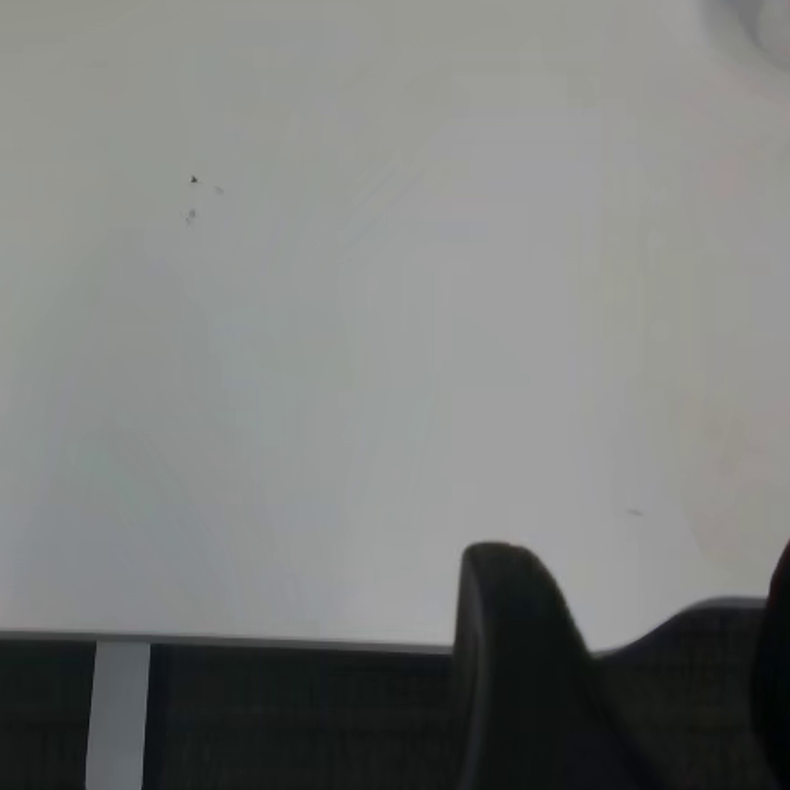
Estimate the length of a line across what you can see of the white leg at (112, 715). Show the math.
Physical size ≈ 6.1 cm
Endpoints: (90, 714), (146, 718)
Size in the image = √((146 − 90)² + (718 − 714)²) = 56 px
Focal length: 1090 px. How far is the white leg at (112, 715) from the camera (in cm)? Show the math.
Distance from the camera = focal length × physical size / size in the image = 1090 × 6.1 / 56 = 118.7 cm
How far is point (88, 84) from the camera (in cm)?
60.3
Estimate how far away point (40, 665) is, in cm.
124.1
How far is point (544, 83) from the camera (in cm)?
59.8
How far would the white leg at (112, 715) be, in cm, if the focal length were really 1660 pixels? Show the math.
Distance from the camera = focal length × physical size / size in the image = 1660 × 6.1 / 56 = 180.8 cm
